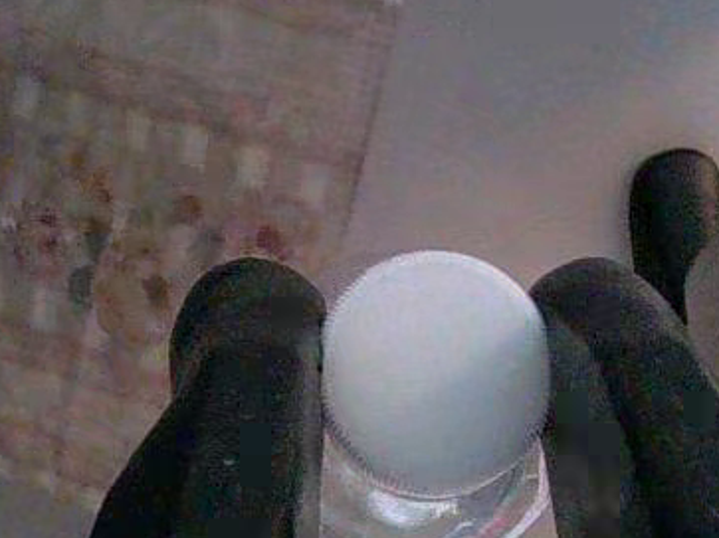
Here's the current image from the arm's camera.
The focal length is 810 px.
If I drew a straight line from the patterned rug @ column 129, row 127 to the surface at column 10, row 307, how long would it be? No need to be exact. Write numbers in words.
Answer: two hundred six millimetres
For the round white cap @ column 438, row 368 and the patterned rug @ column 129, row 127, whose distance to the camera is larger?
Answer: the patterned rug
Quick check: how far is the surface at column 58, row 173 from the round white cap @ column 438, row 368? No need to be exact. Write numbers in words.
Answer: six hundred eighty-one millimetres
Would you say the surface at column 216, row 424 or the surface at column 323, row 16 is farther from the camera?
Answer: the surface at column 323, row 16
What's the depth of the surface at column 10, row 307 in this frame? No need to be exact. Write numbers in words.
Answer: seven hundred thirty-eight millimetres
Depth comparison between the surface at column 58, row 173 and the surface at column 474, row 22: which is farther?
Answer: the surface at column 58, row 173
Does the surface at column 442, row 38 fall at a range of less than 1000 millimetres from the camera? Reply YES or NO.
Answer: YES
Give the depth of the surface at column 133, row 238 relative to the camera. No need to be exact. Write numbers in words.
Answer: seven hundred millimetres
